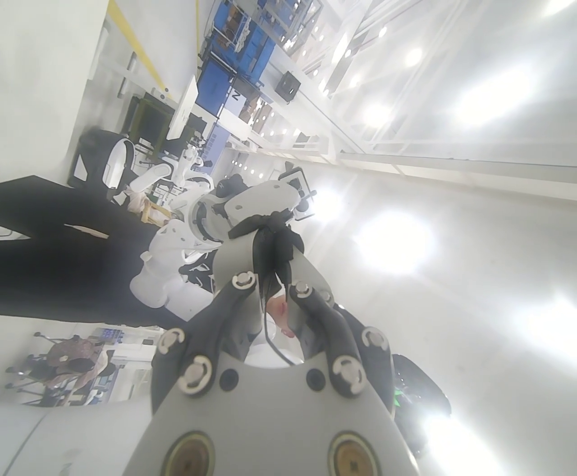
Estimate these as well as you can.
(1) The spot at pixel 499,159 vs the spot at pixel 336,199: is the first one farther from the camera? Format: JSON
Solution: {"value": false}
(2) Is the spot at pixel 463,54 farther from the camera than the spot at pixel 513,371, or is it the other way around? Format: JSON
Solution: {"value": "spot at pixel 463,54"}
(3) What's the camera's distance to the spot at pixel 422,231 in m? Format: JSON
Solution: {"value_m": 4.41}
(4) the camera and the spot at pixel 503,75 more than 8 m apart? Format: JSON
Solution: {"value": false}
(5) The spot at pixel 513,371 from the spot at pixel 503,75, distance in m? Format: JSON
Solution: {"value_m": 4.96}
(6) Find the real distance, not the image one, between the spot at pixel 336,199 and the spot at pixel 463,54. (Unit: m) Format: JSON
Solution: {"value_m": 3.90}
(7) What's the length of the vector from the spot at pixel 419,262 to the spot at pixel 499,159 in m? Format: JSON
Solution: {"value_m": 2.21}
